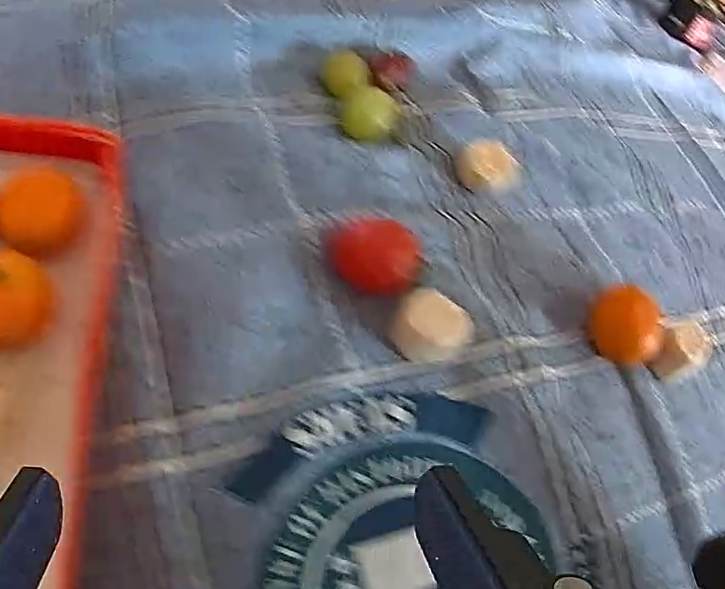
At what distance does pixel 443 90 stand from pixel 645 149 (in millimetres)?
156

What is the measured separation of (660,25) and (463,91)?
357 mm

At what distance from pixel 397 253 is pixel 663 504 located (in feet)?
0.550

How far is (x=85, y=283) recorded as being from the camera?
19.7 centimetres

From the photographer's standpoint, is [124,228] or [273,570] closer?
[273,570]

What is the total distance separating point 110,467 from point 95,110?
0.173m

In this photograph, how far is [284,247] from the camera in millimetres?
234

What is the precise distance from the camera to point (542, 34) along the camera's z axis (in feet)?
1.171

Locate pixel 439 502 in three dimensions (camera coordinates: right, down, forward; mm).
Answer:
(16, 39, 105)

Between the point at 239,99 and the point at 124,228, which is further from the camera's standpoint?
the point at 239,99

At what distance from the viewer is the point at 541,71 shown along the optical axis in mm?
362

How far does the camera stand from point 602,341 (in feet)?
0.810

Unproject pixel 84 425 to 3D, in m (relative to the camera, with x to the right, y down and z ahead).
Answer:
(-0.081, 0.039, 0.153)

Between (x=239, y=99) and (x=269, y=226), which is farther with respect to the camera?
(x=239, y=99)

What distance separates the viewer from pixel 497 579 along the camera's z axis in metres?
0.080

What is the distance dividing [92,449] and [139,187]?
115 mm

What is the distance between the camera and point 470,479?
0.209 metres

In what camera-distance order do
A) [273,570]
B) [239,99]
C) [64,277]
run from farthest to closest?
1. [239,99]
2. [64,277]
3. [273,570]

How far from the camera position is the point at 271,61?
0.290 meters

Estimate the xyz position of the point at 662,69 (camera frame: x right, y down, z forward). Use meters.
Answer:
(0.261, -0.186, 0.411)

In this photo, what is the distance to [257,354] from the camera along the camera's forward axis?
0.208 m

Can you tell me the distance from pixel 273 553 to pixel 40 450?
3.40 inches

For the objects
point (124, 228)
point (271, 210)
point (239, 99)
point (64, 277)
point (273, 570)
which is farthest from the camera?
point (239, 99)
